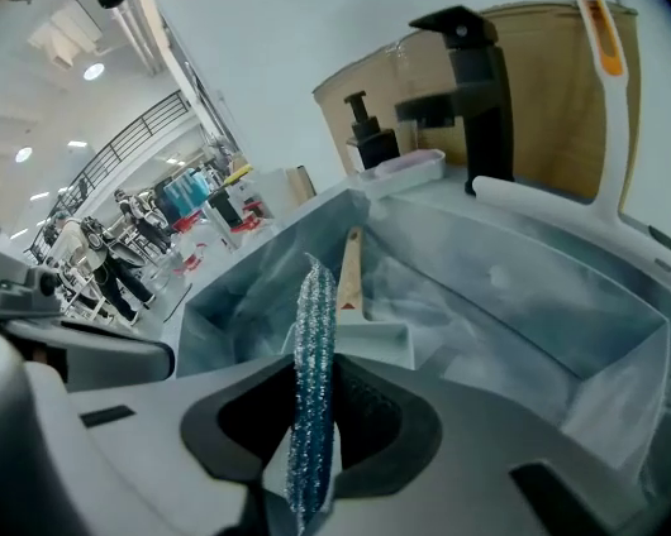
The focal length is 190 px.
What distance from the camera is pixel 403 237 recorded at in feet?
0.916

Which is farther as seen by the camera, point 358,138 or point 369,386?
point 358,138

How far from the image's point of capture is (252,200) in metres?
1.084

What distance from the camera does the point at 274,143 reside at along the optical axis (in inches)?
35.71

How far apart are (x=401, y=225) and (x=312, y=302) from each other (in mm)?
212

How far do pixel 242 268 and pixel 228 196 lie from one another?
0.974 m

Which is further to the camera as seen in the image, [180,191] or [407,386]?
[180,191]

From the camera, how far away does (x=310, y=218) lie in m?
0.306

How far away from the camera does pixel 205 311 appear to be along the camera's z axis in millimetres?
274

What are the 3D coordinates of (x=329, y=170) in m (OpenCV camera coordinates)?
(-0.017, -0.358, 0.647)

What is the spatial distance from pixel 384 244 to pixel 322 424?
0.999ft

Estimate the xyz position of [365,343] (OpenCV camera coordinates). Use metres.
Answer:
(0.040, 0.100, 0.244)

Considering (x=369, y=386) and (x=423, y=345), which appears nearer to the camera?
(x=369, y=386)

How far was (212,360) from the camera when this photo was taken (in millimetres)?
226

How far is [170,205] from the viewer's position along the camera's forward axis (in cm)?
188.7

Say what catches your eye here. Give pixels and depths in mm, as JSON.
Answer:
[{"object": "scrubber", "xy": [315, 312], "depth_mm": 100}, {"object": "pan", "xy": [377, 340], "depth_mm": 239}]

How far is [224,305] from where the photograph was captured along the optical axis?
28.9cm

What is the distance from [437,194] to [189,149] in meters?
6.599
